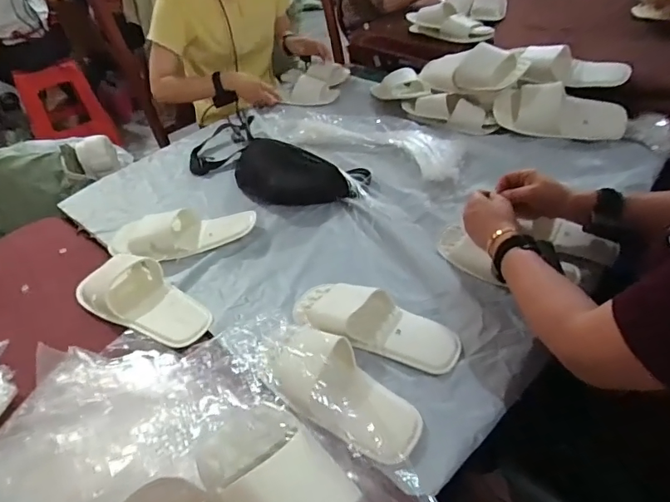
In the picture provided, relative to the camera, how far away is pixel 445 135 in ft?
3.38

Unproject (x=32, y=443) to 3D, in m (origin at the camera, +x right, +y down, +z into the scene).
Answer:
(-0.365, 0.233, 0.565)

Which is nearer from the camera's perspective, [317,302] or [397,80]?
[317,302]

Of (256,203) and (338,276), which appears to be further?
(256,203)

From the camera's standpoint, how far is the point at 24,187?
1.19m

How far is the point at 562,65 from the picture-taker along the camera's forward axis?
3.260 ft

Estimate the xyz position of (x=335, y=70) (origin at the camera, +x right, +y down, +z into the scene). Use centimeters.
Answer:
(0.1, -47.7, 123.2)

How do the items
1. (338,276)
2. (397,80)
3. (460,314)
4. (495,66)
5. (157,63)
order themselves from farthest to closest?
(157,63), (397,80), (495,66), (338,276), (460,314)

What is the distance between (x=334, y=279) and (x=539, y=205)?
340mm

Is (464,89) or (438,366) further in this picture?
(464,89)

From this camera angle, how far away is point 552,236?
76.0cm

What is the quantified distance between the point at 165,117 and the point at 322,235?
0.96 meters

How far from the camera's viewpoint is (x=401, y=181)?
97.8 cm

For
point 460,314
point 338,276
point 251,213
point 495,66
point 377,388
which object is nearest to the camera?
point 377,388

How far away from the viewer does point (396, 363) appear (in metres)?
0.63

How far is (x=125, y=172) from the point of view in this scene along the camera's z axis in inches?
41.78

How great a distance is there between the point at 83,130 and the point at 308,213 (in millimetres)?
1802

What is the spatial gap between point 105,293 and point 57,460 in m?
0.25

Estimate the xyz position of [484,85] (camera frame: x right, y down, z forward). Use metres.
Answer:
(0.313, -0.348, 0.980)

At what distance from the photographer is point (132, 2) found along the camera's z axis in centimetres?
135.8

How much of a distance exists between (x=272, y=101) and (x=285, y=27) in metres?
0.29

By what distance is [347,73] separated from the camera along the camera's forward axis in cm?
122.9

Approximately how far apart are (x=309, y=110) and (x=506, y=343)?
2.370 ft
